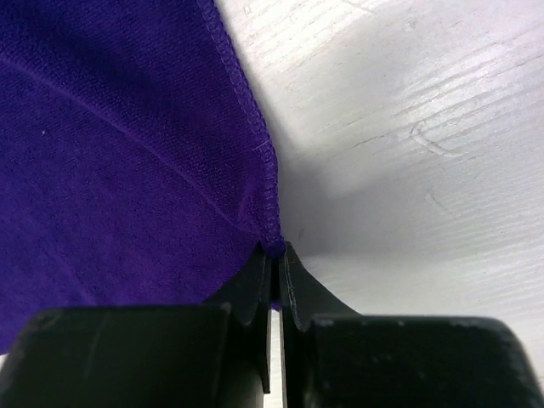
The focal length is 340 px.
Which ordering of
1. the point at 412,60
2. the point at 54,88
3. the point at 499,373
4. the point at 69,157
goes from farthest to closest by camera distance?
the point at 69,157 → the point at 54,88 → the point at 412,60 → the point at 499,373

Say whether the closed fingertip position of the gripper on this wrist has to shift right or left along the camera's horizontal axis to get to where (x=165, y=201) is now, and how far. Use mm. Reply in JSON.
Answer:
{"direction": "left", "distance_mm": 50}

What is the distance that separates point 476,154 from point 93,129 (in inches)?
5.95

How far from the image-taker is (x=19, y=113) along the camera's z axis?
0.467 feet

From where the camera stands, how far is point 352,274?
0.150 metres

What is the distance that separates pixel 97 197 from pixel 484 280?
0.576 feet

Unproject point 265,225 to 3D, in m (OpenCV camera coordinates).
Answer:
(-0.005, 0.007, 0.136)

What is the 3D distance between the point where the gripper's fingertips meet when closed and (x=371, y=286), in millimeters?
47

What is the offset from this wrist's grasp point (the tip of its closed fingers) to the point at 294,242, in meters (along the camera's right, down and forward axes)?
(0.008, -0.003, -0.001)

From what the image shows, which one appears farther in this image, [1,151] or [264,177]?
[1,151]

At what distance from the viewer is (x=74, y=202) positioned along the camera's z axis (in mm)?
160

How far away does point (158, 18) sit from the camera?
116 millimetres

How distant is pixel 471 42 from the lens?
10.1 centimetres

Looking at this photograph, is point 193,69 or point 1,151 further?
point 1,151

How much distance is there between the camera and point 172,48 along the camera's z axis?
12.0 centimetres

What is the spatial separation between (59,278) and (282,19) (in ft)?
0.586

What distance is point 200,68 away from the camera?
0.399 feet

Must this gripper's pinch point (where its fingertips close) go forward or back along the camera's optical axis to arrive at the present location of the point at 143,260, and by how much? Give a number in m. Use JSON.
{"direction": "forward", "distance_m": 0.019}

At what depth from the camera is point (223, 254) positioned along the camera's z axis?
156 millimetres

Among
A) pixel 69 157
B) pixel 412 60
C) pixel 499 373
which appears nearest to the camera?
pixel 499 373

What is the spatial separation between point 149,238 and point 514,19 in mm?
162

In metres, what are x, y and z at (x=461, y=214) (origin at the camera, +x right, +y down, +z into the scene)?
(0.070, 0.002, 0.126)

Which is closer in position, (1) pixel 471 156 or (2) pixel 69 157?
(1) pixel 471 156

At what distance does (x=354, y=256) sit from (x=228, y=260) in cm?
5.8

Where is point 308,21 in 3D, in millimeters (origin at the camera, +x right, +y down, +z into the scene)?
(10, -61, 108)

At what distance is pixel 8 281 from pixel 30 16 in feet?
0.492

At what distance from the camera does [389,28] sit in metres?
0.104
